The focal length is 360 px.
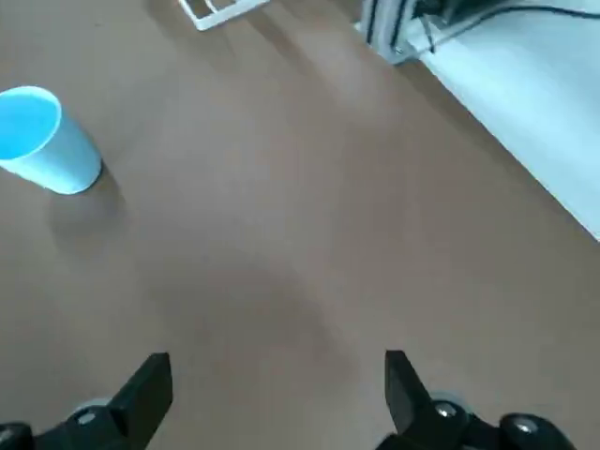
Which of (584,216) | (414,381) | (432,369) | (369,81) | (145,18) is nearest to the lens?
(414,381)

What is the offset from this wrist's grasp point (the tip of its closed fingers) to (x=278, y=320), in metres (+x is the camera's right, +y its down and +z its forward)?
(-0.011, 0.028, 0.164)

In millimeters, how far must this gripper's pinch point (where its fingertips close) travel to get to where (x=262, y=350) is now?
166

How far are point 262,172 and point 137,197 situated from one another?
129 millimetres

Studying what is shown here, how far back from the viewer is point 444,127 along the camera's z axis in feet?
1.245

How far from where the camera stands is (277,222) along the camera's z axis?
351 millimetres

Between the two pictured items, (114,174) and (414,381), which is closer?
(414,381)

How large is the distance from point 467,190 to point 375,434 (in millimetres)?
235

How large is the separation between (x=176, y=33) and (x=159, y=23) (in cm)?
2.8

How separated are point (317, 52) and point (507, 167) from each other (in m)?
0.245

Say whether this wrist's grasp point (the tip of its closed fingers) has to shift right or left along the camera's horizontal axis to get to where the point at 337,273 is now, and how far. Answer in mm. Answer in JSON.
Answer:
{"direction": "right", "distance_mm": 42}

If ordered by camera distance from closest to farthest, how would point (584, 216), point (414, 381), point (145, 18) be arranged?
point (414, 381) < point (584, 216) < point (145, 18)

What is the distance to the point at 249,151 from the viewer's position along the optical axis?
1.245 feet

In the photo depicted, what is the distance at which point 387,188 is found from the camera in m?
0.358

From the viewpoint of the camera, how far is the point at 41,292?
0.337 m

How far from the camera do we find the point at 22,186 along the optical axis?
37.7 centimetres

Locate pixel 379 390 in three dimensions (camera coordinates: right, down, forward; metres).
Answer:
(0.064, 0.135, 0.297)

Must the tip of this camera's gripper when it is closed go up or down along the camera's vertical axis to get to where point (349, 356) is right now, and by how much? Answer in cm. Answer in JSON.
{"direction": "down", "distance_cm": 5.6}

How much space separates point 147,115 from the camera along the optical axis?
40.2 centimetres

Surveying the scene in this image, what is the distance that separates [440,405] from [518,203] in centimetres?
31.1

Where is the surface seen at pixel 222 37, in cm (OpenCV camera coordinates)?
(-9.5, -22.9, 43.7)

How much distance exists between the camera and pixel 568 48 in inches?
15.94

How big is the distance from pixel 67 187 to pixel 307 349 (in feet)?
0.921

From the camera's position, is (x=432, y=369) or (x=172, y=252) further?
(x=172, y=252)

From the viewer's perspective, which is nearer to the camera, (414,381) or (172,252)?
(414,381)

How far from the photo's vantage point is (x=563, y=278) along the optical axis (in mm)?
321

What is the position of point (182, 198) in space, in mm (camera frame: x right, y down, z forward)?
(-119, -29, 364)
